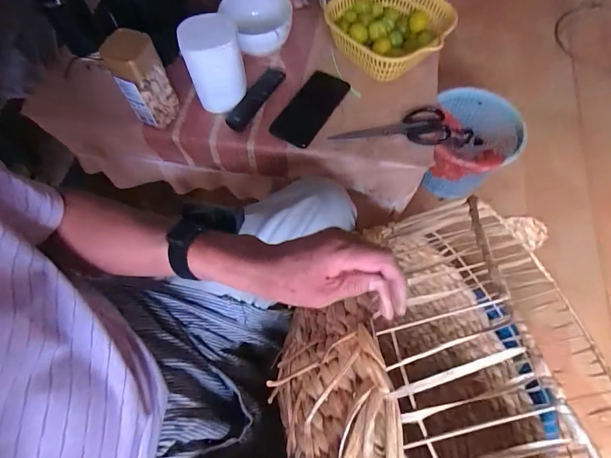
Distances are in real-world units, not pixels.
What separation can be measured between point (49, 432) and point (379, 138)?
0.553m

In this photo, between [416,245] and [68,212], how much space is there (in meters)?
0.576

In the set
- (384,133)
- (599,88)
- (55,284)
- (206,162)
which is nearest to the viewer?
(55,284)

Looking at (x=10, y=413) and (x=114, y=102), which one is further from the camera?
(x=114, y=102)

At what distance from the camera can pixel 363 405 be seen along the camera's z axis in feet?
1.196

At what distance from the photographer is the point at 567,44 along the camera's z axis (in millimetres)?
1318

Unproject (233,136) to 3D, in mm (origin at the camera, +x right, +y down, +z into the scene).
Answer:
(-123, -158, 621)

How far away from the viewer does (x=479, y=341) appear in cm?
77.6

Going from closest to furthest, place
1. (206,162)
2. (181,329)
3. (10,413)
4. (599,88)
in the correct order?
(10,413), (181,329), (206,162), (599,88)

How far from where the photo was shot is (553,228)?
1095mm

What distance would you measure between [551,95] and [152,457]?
63.79 inches

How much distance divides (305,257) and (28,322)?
220 millimetres

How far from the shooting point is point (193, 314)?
1.593ft

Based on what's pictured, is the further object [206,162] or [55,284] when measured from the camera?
[206,162]

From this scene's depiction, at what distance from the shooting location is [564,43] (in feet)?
4.349

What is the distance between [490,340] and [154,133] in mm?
776

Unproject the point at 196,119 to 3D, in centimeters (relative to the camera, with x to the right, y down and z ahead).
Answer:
(-19.2, -19.3, 64.3)

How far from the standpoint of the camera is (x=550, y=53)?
1.355 metres

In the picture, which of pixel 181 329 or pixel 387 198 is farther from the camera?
pixel 387 198

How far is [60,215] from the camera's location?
359 mm

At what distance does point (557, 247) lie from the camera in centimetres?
103.7

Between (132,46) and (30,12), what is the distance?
30.8 cm

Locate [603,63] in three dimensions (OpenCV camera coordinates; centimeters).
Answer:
(102.2, -56.7, 124.9)
